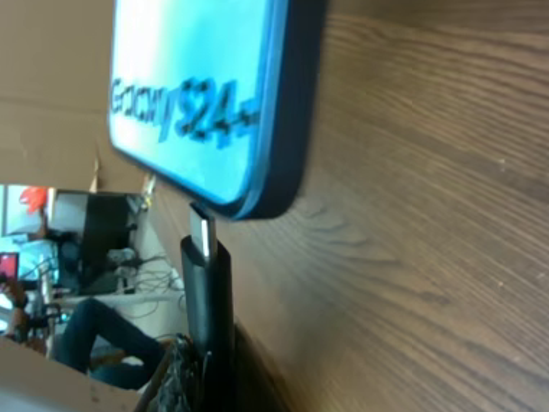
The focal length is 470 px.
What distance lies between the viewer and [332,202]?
424mm

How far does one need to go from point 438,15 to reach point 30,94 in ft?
2.08

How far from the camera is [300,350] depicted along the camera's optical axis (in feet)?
1.49

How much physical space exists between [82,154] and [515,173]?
0.69m

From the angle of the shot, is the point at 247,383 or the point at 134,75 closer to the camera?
the point at 247,383

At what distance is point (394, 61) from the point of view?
1.199 feet

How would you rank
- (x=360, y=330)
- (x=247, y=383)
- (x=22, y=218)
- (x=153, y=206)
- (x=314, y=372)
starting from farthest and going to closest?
1. (x=22, y=218)
2. (x=153, y=206)
3. (x=314, y=372)
4. (x=360, y=330)
5. (x=247, y=383)

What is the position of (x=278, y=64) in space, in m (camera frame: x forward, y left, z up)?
(0.054, 0.000, 0.016)

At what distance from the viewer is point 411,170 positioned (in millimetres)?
349

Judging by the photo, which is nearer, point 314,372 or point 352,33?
point 352,33

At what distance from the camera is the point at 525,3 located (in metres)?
0.28

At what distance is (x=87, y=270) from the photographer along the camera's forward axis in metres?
3.42

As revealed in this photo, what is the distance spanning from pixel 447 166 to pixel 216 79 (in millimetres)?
287

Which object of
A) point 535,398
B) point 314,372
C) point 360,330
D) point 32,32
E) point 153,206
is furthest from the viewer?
point 153,206

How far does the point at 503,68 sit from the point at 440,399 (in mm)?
213

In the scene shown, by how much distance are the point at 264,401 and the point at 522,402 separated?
0.867 ft

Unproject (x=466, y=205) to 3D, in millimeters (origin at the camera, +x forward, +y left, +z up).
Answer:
(311, -120, 1)

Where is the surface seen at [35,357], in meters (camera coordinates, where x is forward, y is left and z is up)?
(0.298, 0.159, -0.102)

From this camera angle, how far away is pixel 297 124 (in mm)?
56

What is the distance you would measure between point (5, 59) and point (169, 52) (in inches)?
29.63

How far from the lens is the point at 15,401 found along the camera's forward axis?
26.9 centimetres

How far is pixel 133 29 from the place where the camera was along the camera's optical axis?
3.67 inches
